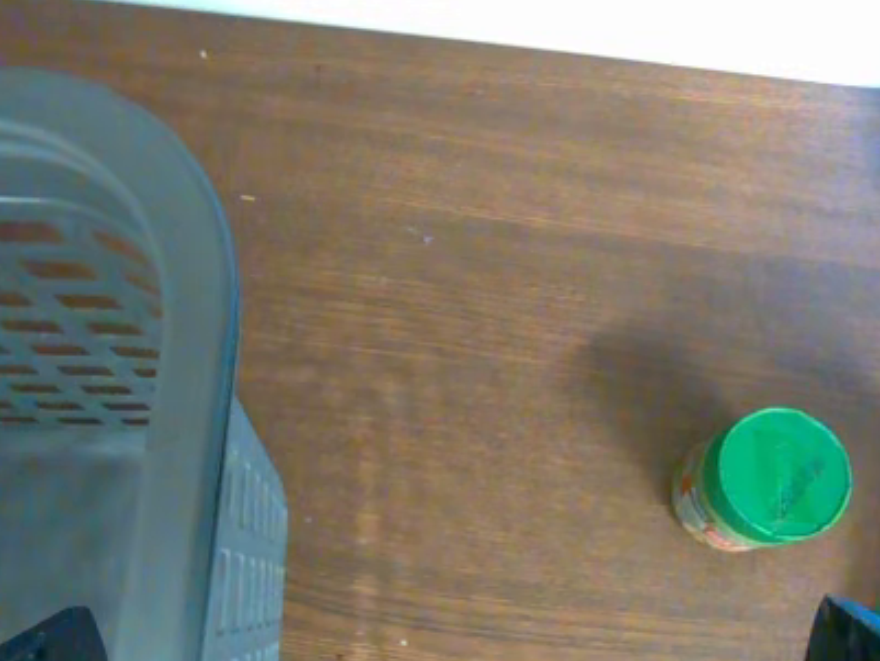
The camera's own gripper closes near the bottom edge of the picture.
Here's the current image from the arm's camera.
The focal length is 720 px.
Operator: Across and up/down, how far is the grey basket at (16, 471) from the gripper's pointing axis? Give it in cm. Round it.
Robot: 26 centimeters to the left, 15 centimeters down
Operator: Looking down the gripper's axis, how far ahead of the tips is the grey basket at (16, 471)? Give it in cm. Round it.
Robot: Around 28 centimeters
